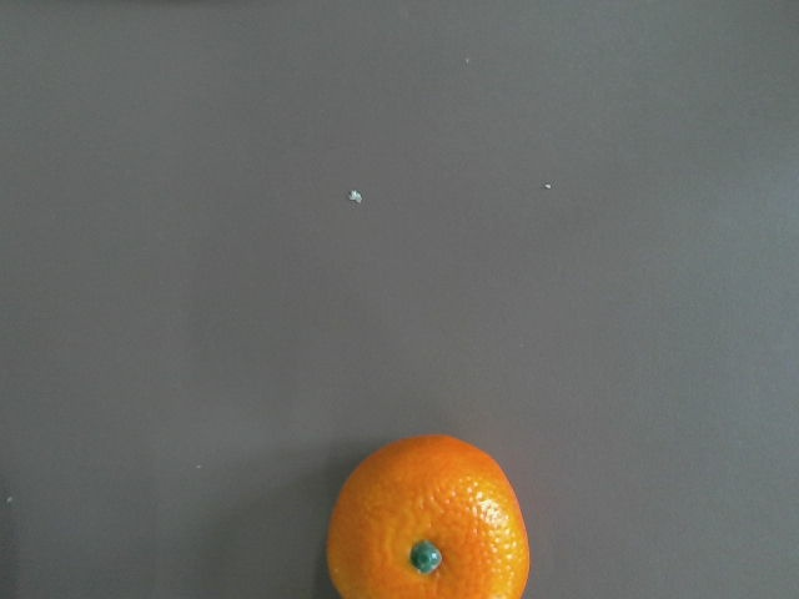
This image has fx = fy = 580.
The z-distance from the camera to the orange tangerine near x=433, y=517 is 18.5 cm.
